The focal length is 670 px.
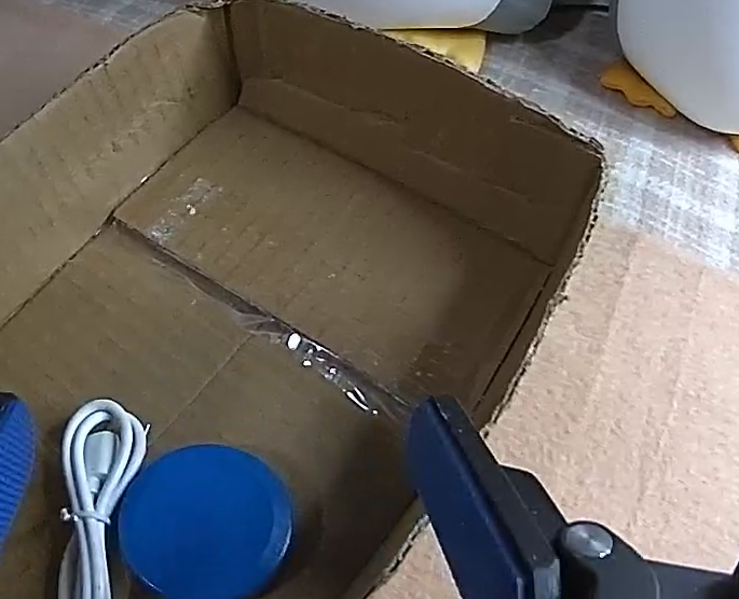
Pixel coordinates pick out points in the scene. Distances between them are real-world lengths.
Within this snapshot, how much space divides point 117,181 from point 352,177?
9.4 centimetres

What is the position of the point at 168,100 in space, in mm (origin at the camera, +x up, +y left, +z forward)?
(79, 78, 248)

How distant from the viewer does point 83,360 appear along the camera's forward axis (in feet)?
0.71

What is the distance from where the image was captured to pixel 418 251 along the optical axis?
0.811 ft

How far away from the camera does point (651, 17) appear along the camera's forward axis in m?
0.27

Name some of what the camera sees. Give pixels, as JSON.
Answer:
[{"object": "cardboard box", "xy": [560, 237]}]

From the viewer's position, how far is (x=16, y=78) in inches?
11.64

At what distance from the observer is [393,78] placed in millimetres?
233

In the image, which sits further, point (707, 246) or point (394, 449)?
point (707, 246)

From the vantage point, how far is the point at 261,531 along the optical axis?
17.8cm

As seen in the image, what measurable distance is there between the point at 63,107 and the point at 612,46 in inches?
11.37

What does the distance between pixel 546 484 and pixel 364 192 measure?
0.13 meters

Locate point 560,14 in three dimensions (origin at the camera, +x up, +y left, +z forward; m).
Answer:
(0.159, -0.117, 0.351)

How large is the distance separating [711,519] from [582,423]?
0.06 metres

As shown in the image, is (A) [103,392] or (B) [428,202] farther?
(B) [428,202]

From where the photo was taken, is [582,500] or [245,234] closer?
[582,500]

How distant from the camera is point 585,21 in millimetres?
350

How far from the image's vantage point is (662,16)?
26.4 centimetres
